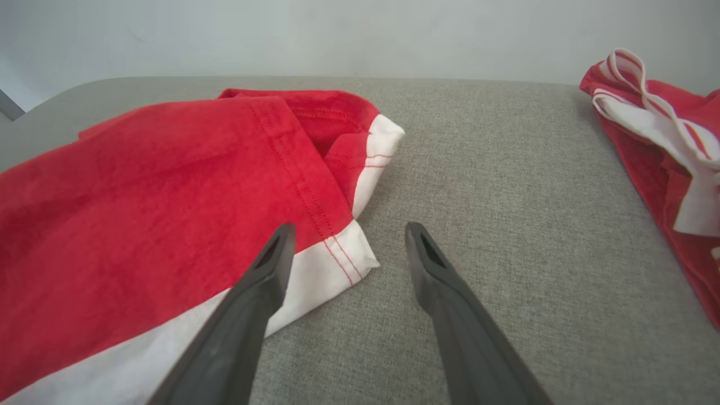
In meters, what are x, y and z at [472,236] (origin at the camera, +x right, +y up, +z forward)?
(0.055, -0.018, 0.135)

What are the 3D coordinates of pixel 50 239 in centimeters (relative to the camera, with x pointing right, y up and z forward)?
(-14.5, -1.9, 12.2)

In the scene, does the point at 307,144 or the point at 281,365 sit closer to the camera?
the point at 281,365

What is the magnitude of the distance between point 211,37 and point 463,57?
0.400 meters

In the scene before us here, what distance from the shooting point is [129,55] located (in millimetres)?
524

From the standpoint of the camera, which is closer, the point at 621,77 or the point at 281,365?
the point at 281,365

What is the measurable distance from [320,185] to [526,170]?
121 mm

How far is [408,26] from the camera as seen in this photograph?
0.357 metres

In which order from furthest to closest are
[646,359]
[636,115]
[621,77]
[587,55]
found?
1. [587,55]
2. [621,77]
3. [636,115]
4. [646,359]

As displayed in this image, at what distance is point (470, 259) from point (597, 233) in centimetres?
6.6

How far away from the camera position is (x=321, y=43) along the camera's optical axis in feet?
1.331

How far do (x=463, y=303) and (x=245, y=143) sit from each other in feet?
0.403

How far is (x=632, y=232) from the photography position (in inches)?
5.12

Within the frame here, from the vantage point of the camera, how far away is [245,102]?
0.485 feet

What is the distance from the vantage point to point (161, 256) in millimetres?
122

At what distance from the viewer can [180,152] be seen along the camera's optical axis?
0.440 ft

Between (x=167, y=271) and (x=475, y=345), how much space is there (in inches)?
4.90

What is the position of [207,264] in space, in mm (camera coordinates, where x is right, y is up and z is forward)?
(-67, -29, 122)

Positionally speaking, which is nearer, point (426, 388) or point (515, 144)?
point (426, 388)

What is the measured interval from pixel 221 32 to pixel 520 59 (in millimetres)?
445

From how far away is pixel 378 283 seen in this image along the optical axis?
12.3 centimetres

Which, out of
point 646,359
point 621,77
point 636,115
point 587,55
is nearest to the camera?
point 646,359

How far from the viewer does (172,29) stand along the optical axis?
456 millimetres
